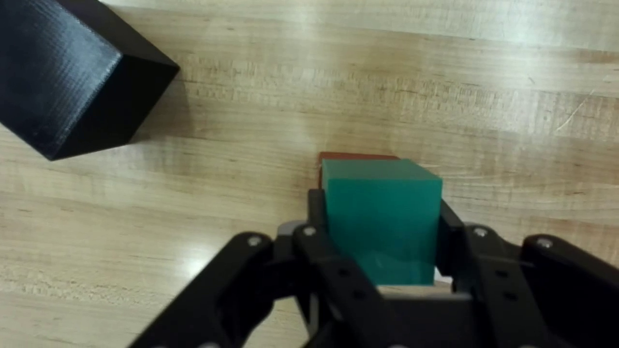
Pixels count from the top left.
Prompt: How far is pixel (385, 41) from me, looking through this camera?
Response: The photo places pixel (385, 41) at a depth of 22.0 centimeters.

Prompt: How far off is the black block at (72, 77) from pixel (95, 116)?
Response: From pixel (95, 116) to the black block at (72, 77) it is 2.2 centimeters.

Prompt: Compare the depth of the green block and pixel (215, 51); which is closer to the camera?
Response: In the depth comparison of the green block and pixel (215, 51), the closer one is the green block.

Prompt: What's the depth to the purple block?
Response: No purple block in view, so I can't say.

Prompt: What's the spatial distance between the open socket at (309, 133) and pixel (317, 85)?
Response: I can't see the open socket here.

